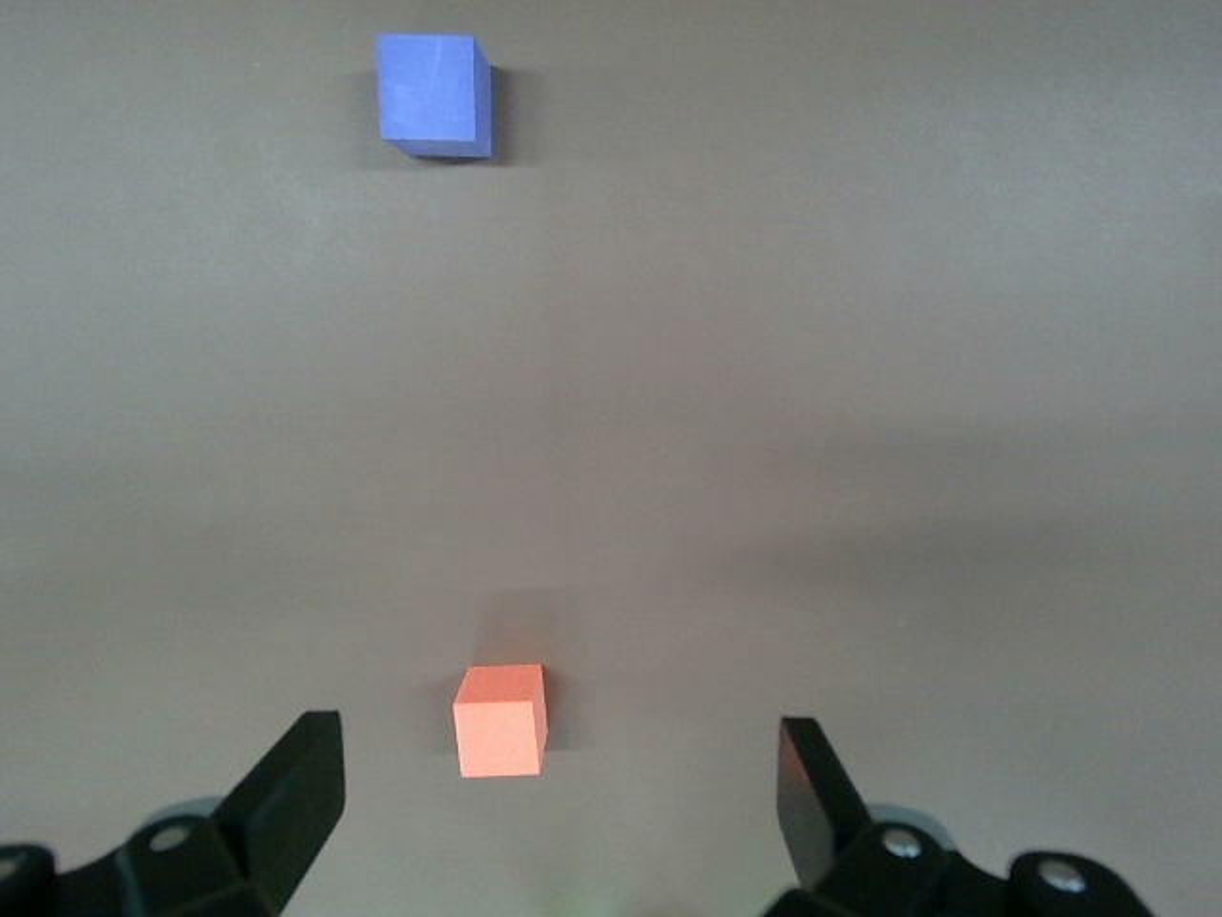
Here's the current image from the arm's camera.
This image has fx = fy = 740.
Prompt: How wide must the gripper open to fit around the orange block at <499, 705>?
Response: Around 6.7 cm, I'd say.

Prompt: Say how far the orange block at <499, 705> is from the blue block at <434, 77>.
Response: Best guess: 43.2 cm.

